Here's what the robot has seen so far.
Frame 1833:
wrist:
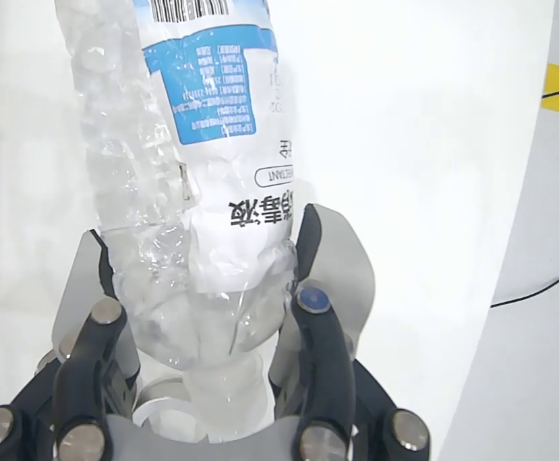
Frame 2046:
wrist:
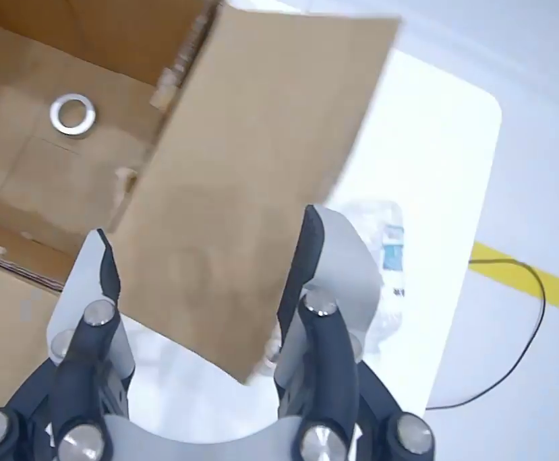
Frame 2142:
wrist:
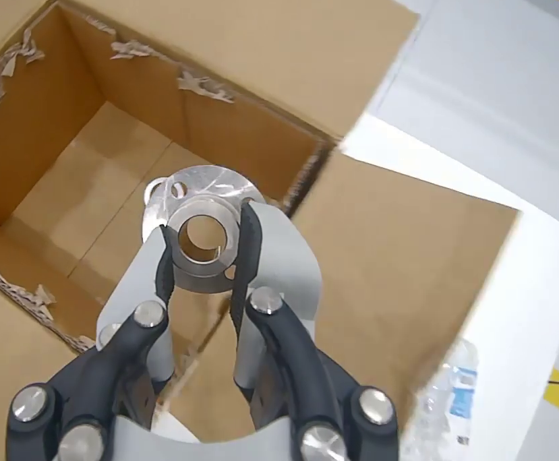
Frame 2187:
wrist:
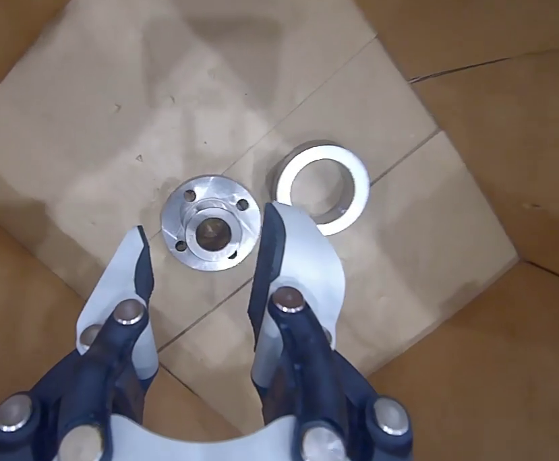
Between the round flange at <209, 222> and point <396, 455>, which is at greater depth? round flange at <209, 222>
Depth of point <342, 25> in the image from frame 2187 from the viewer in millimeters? 175
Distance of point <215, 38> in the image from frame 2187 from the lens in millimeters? 164
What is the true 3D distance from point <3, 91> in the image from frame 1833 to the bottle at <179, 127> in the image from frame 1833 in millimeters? 117
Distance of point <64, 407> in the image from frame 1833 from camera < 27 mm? No.
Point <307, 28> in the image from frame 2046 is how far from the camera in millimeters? 220
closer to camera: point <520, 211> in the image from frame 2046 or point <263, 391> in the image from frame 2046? point <263, 391> in the image from frame 2046
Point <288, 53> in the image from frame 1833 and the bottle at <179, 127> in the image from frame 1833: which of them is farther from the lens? point <288, 53> in the image from frame 1833
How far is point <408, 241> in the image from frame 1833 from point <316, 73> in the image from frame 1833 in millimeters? 87
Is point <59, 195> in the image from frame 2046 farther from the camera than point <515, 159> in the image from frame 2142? No.
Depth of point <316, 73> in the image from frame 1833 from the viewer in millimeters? 146
